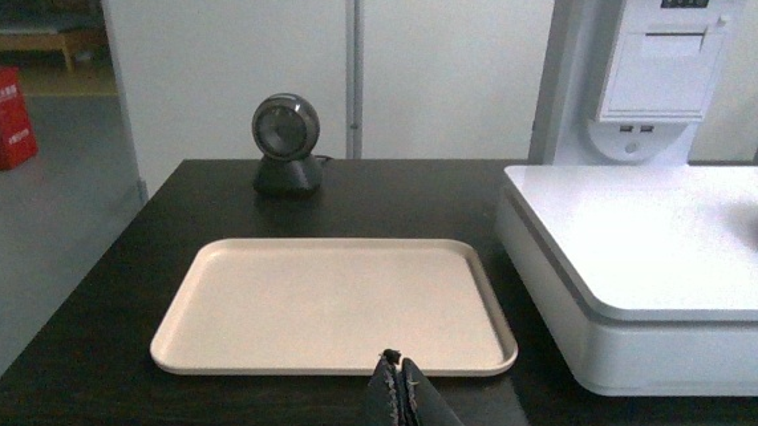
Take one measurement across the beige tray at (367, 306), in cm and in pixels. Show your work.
Real size ≈ 30.3 cm
Edges: (170, 305), (498, 307)
Size in pixels = sqrt((498 - 170)^2 + (307 - 305)^2) = 328 px
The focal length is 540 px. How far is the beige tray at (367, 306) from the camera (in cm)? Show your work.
Depth = focal length * real size / size in pixels = 540 * 30.3 / 328 = 49.9 cm
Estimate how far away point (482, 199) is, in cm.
73.2
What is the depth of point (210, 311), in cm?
50.5
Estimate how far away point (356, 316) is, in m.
0.495
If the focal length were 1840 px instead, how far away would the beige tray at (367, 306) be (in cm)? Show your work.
Depth = focal length * real size / size in pixels = 1840 * 30.3 / 328 = 170.0 cm
